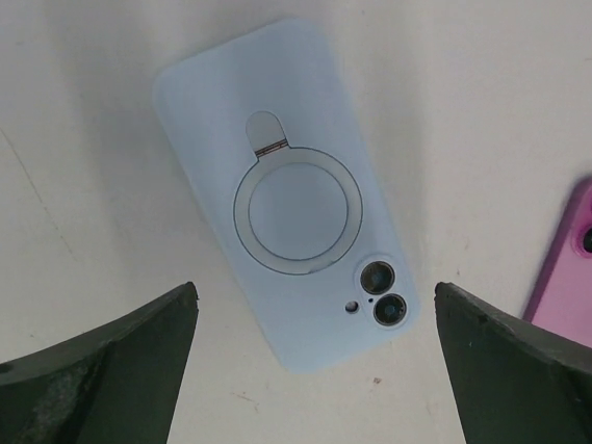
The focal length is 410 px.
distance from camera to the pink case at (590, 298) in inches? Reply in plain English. The distance from the camera to the pink case is 8.8 inches.
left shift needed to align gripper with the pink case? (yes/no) No.
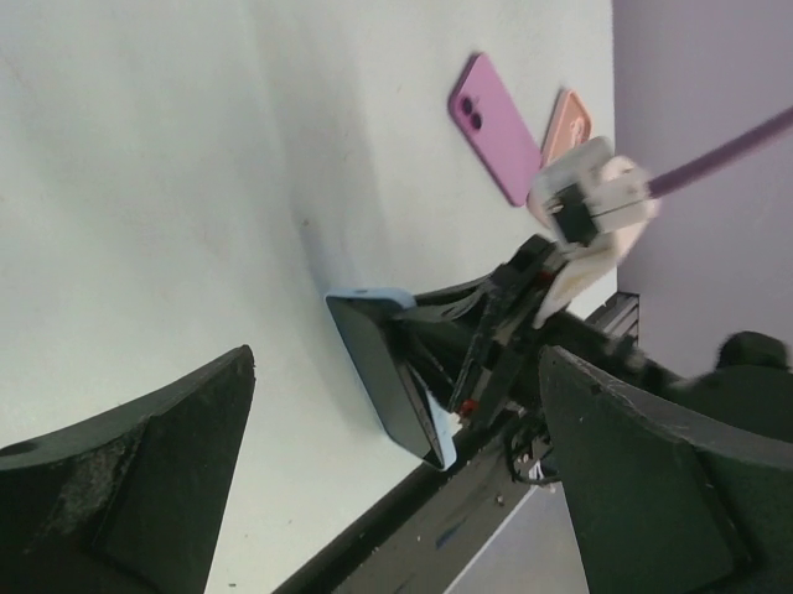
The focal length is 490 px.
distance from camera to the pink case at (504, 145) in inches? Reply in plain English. The distance from the camera to the pink case at (504, 145) is 18.5 inches.
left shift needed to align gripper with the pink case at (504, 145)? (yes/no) No.
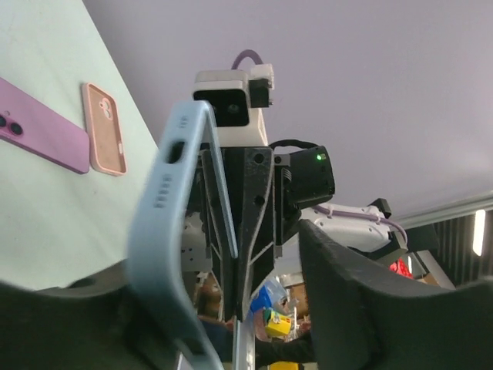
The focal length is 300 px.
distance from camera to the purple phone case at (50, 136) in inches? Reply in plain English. The distance from the camera to the purple phone case at (50, 136) is 14.9 inches.
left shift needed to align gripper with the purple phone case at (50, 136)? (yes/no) Yes.
